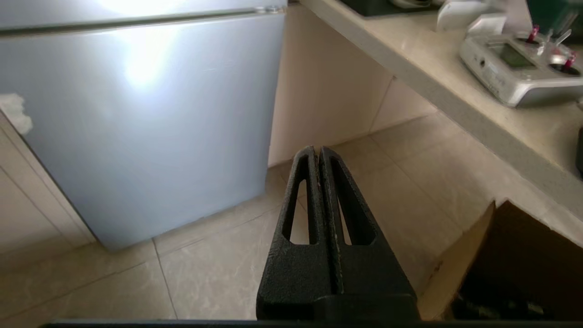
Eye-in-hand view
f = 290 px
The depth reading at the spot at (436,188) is 60.5 in.
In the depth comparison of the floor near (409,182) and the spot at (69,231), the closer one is the spot at (69,231).
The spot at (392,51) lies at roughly 21.9 in from the camera.
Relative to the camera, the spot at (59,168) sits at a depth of 27.6 in.
